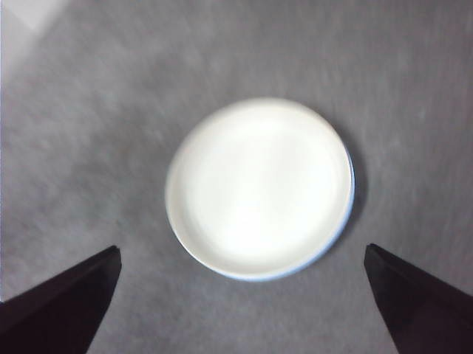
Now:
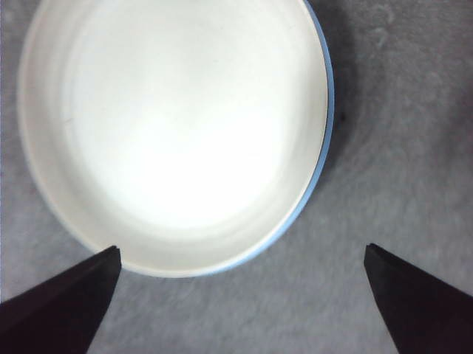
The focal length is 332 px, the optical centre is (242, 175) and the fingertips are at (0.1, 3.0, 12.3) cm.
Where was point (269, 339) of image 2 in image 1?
[305, 342]
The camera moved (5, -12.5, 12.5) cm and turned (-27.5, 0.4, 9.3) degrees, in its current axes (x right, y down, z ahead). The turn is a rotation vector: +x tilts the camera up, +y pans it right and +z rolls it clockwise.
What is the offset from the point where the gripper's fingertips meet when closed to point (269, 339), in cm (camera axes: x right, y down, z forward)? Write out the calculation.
In image 1: (305, 342)
Lens distortion: small
Without the rotation = (305, 342) rotated by (27.5, -0.4, -9.3) degrees = (308, 160)
Disparity in y = 160 - 339 = -179 px
Pixels from centre = 160 - 175 = -15 px
Depth = (focal length * move down - pixels from centre * move ahead) / disparity = (332 * (-12.5) - (-15) * 12.5) / (-179) = (-4150 - (-187.5)) / (-179) = -3962.5 / (-179) = 22.1 cm
Right of the camera = (x - centre x) * depth / focal length = (269 - 242) * 22.1 / 332 = 1.8 cm
Down from the camera = (y - centre y) * depth / focal length = (339 - 175) * 22.1 / 332 = 10.9 cm
From the fingertips = (right, down, depth) - fingertips = (1.8, 10.9, 22.1) - (0.1, 3.0, 12.3) = (1.7, 7.9, 9.8) cm
Would the fingertips close on that exact spot? no
